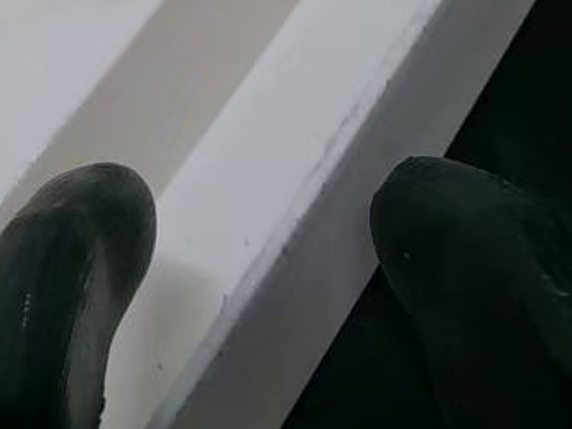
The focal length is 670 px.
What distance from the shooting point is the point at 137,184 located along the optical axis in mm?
94

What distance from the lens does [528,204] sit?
78 millimetres

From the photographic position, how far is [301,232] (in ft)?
0.312

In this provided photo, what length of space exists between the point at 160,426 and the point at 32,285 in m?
0.034

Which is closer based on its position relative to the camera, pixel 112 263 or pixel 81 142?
pixel 112 263

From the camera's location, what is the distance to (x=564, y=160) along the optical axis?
11.9cm

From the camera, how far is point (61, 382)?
60 millimetres

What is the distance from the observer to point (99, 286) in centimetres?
7.3

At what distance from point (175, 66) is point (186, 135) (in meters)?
0.015

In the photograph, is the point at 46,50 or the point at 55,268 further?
the point at 46,50

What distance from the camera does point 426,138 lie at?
118 millimetres

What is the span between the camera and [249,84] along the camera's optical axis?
147mm

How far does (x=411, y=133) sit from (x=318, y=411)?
4.7cm

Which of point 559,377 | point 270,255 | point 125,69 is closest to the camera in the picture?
point 559,377

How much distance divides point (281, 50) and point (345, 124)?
0.057 metres

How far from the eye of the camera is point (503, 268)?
0.071 meters

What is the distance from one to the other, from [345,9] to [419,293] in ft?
0.280

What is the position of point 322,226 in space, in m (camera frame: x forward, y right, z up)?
(0.098, 0.005, -0.001)

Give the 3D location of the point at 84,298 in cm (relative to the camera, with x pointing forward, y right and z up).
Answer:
(6.7, -2.0, -0.9)

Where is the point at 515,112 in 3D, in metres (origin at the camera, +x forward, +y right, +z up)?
(0.122, 0.040, 0.018)

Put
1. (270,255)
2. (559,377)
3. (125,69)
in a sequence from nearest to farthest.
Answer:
1. (559,377)
2. (270,255)
3. (125,69)

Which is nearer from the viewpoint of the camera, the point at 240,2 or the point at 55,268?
the point at 55,268

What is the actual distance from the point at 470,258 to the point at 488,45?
0.061m
